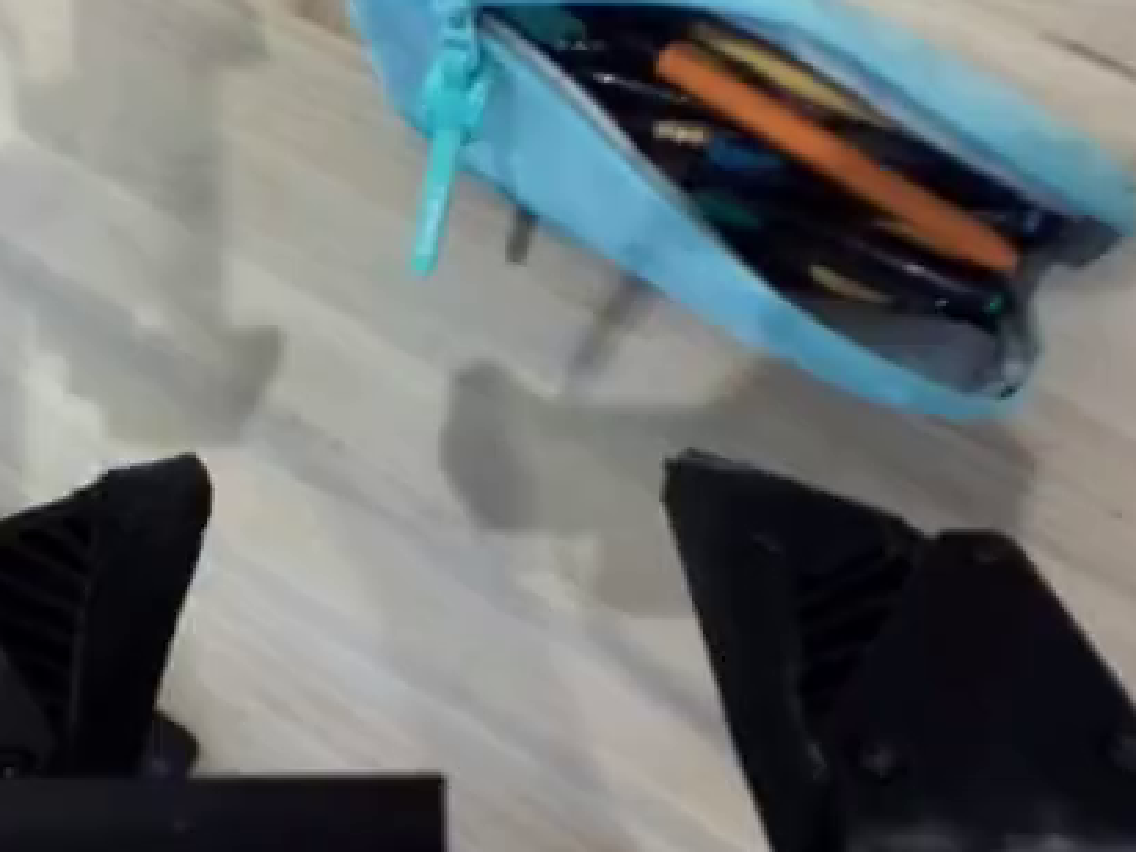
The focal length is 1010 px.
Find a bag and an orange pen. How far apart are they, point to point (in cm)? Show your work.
Bag: pixel (748, 161), depth ~ 29.5 cm
Orange pen: pixel (831, 150), depth ~ 28.3 cm
Gap in the image plane ~ 1.9 cm
Depth gap = 29.5 - 28.3 = 1.2 cm
Distance = sqrt(gap in the image plane**2 + depth gap**2) = sqrt(1.9**2 + 1.2**2) = 2.2 cm
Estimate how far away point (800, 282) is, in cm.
30.6
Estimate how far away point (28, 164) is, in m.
0.42
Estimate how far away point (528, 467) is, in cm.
37.3
